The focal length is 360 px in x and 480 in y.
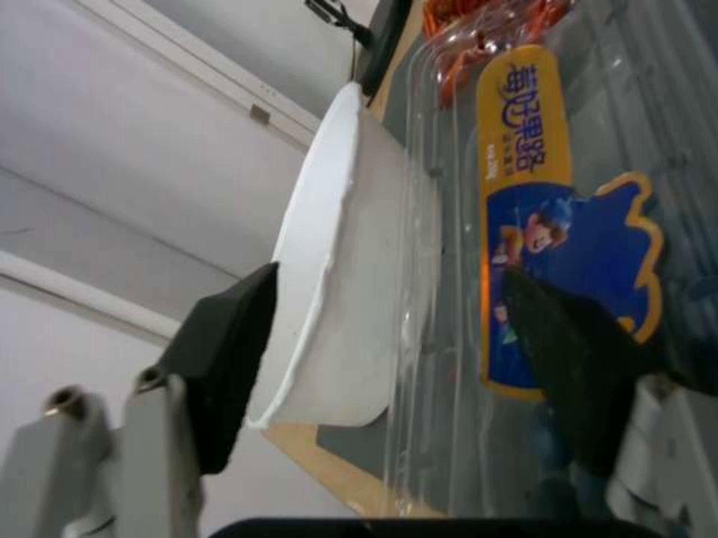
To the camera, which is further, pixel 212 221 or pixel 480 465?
pixel 212 221

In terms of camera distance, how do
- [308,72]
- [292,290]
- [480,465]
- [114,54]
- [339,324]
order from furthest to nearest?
1. [308,72]
2. [114,54]
3. [292,290]
4. [339,324]
5. [480,465]

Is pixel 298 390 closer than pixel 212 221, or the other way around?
pixel 298 390

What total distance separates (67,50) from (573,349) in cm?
103.4

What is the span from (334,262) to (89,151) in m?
0.949

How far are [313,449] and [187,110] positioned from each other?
69.7 cm

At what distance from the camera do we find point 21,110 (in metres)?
0.829

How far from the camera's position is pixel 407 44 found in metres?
0.516

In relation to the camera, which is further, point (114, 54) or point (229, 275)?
point (229, 275)

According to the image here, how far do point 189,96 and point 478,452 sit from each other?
851 millimetres

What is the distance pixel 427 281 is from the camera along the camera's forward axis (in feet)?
0.851

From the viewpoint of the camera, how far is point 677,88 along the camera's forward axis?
5.85 inches

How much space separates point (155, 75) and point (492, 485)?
0.906 meters

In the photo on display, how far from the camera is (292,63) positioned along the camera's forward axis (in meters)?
0.944

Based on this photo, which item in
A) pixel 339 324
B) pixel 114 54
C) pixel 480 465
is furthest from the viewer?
pixel 114 54

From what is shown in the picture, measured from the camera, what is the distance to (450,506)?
19.9 cm

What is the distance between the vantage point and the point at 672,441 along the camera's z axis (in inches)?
2.84

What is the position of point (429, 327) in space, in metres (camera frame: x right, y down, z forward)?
(0.051, 0.031, 0.262)

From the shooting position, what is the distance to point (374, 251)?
234mm

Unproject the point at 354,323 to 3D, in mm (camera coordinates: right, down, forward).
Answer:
(-4, 26, 232)

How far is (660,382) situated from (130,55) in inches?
38.33

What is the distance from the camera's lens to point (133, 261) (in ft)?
2.872

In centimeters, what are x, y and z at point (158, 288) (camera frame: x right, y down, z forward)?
(-47.5, 3.2, 85.1)
